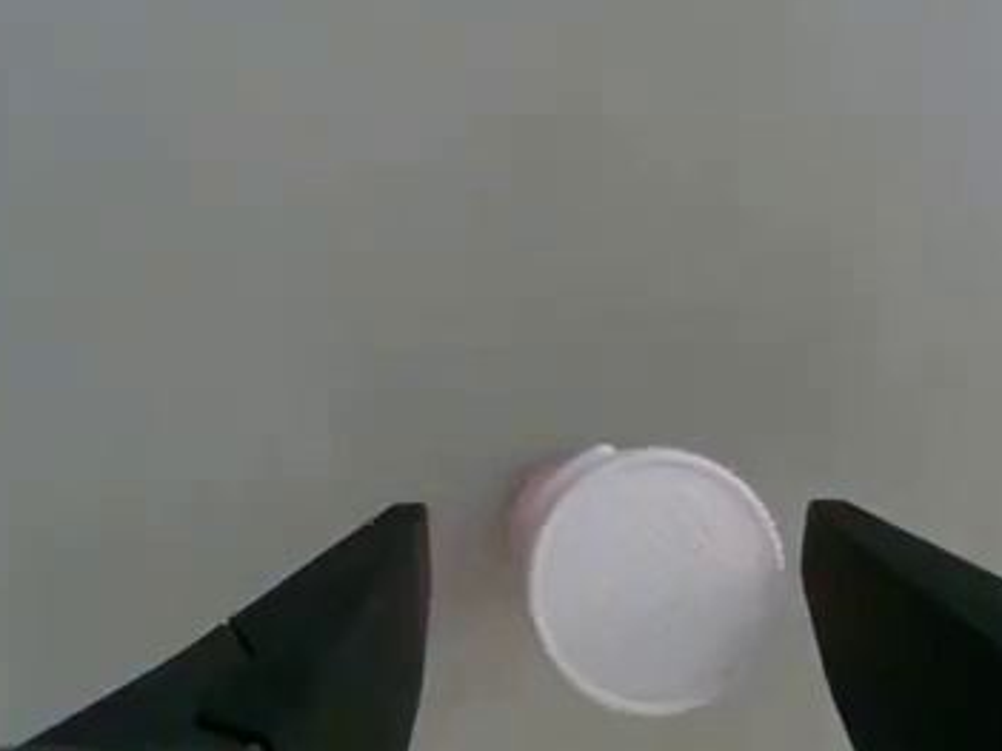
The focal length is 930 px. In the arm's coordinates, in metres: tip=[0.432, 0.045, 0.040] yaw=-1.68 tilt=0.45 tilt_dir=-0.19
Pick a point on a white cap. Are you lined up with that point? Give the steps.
White cap: pixel (649, 581)
Where the gripper would land: (640, 550)
Gap right in the image ≈ -0.001 m
Gap up in the image ≈ -0.001 m
Image right, in the arm's axes = (cos(yaw), sin(yaw)) = (cos(-1.68), sin(-1.68)) = (-0.109, -0.994)
Image up, in the arm's axes = (-sin(yaw), cos(yaw)) = (0.994, -0.109)
Move = gap right * image right + gap up * image up = -0.001 * (-0.109, -0.994) + (-0.001) * (0.994, -0.109) = (-0.001, 0.001) m
New position = tip + move = (0.432, 0.045) + (-0.001, 0.001) = (0.431, 0.046) m
Distance to move = sqrt((-0.001)^2 + 0.001^2) = 0.001 m
Lined up (within 0.02 m)? 0.001 < 0.02, so yes
